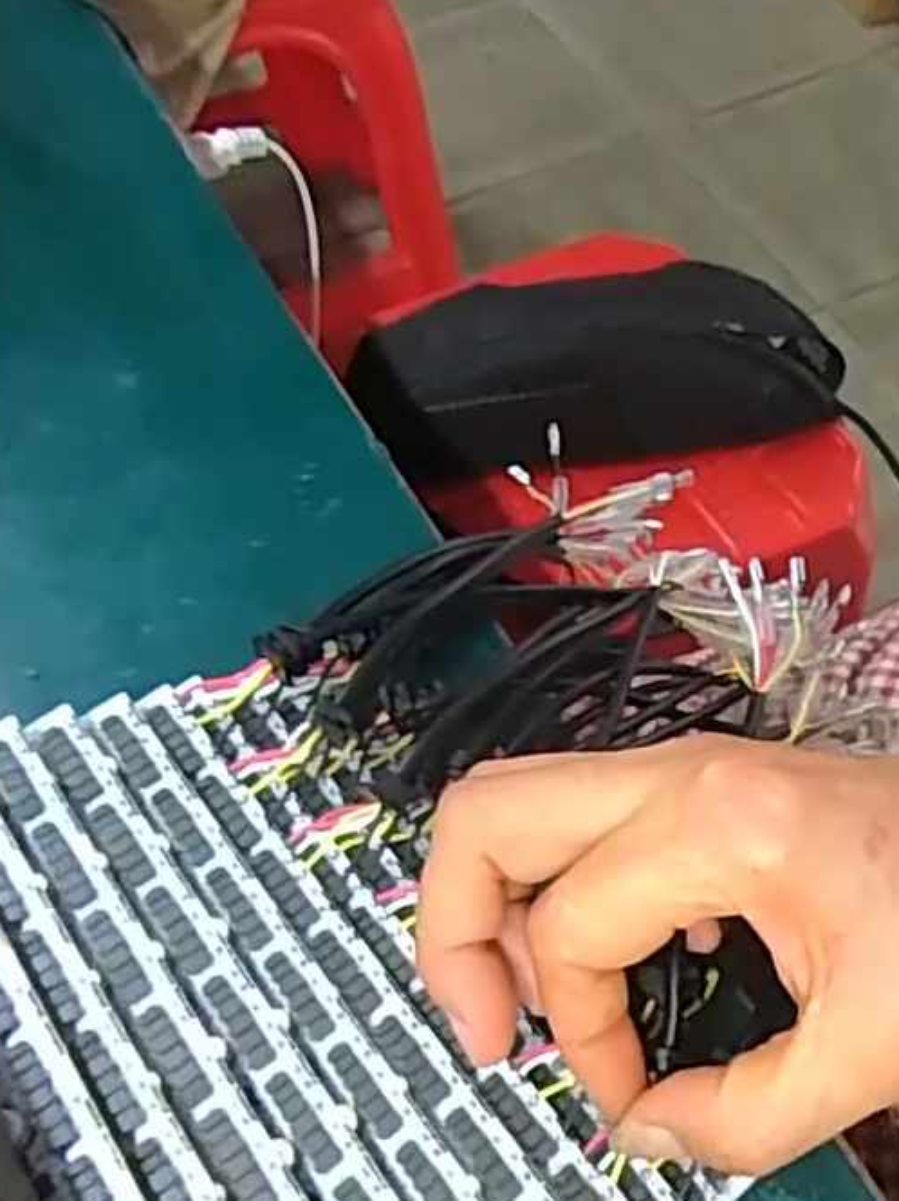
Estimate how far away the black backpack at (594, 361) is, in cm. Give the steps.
Endpoints: (350, 398), (831, 342)
Actual size ≈ 27.2 cm
Size in the image = √((831 - 350)² + (398 - 342)²) = 484 px
Focal length ≈ 1140 px
Depth = focal length · actual size / size in the image = 1140 · 27.2 / 484 = 64.1 cm
